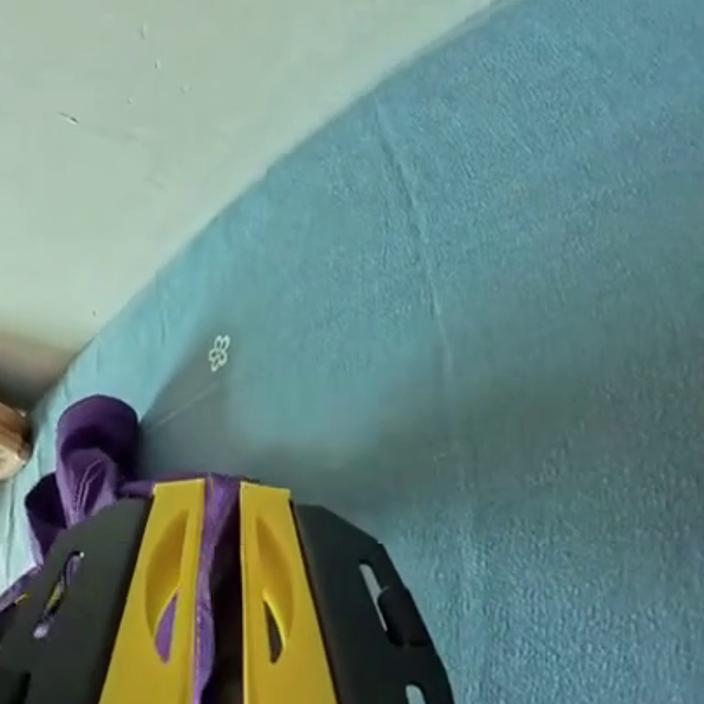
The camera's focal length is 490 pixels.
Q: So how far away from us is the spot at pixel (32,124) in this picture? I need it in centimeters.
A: Roughly 36.3cm.
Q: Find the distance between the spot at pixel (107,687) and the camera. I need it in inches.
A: Roughly 2.1in.
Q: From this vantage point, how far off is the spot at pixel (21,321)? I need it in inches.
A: I'd estimate 23.3in.
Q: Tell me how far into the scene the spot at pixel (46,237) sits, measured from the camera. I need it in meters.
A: Looks like 0.477m.
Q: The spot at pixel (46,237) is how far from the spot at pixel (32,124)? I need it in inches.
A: Around 5.9in.
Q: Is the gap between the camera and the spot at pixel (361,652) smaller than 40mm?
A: No
